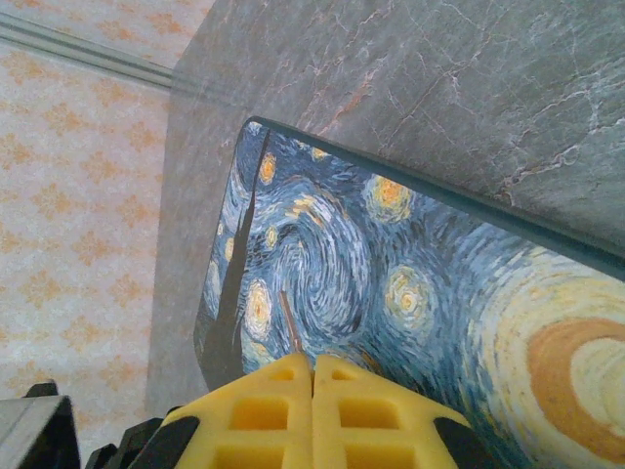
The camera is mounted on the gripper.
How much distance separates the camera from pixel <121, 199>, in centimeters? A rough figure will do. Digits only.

68

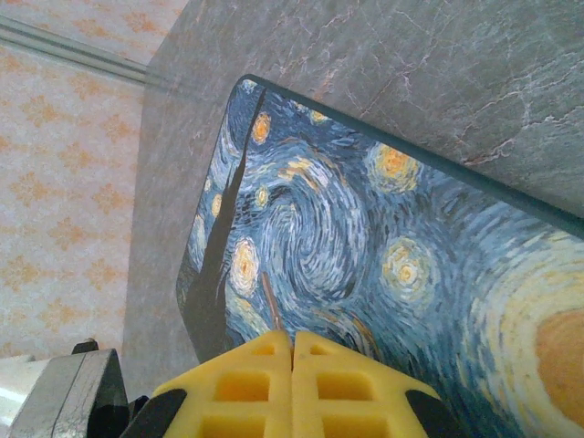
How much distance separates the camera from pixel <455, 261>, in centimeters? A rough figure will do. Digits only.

8

